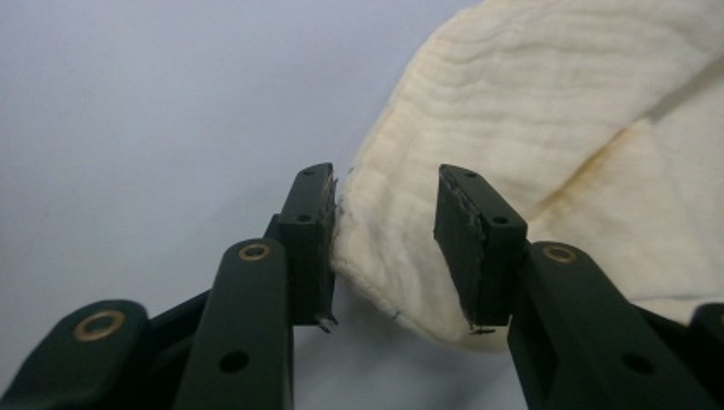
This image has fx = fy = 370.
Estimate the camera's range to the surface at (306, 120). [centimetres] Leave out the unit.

13.5

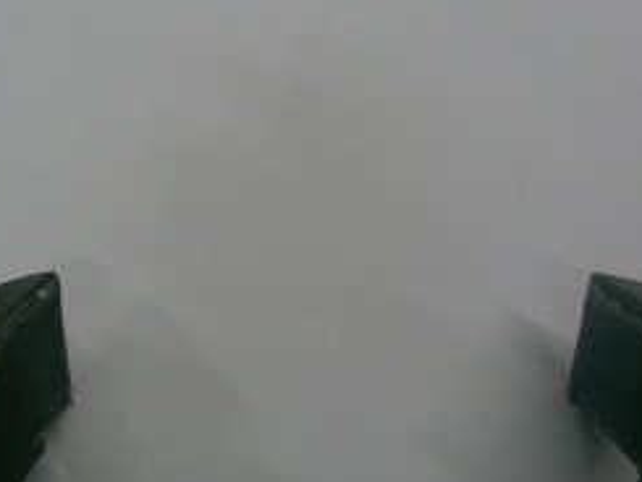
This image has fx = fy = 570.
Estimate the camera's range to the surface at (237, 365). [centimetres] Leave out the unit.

11.1

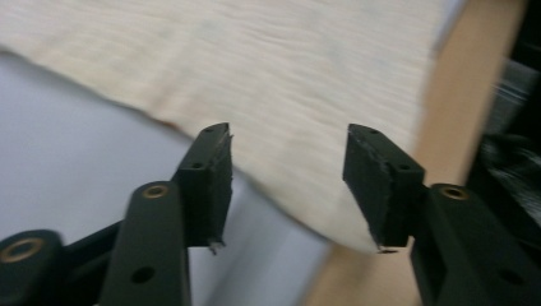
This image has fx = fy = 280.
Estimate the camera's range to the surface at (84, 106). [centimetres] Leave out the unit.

15.5

